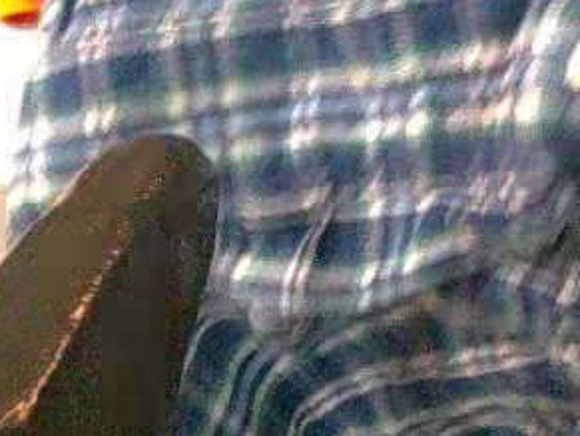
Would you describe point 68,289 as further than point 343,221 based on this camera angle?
No

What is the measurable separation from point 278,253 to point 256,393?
0.026 m

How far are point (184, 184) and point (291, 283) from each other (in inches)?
2.16

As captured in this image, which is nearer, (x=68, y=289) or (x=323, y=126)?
(x=68, y=289)

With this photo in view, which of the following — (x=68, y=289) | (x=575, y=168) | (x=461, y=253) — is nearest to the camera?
(x=68, y=289)

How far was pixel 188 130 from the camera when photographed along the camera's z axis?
5.78 inches

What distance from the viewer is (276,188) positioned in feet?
0.462

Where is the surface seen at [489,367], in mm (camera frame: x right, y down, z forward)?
(32, 24, 129)

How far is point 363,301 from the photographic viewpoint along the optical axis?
0.136 m

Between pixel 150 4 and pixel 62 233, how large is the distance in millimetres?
84

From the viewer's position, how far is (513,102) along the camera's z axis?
11.1cm

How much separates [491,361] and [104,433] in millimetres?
73

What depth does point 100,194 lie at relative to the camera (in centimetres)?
8.3

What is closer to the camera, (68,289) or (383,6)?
(68,289)

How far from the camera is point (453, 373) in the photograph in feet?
0.440

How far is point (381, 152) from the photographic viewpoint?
13.1 cm

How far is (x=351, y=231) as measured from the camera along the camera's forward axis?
136mm

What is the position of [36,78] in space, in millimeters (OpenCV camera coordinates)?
(-48, -27, 163)

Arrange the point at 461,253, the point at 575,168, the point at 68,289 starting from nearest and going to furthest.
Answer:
the point at 68,289, the point at 575,168, the point at 461,253

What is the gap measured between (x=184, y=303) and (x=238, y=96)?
0.203ft

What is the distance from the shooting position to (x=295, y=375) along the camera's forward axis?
0.146m

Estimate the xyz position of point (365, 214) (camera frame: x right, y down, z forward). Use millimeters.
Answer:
(13, -1, 134)

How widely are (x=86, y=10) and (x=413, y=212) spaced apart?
0.246ft
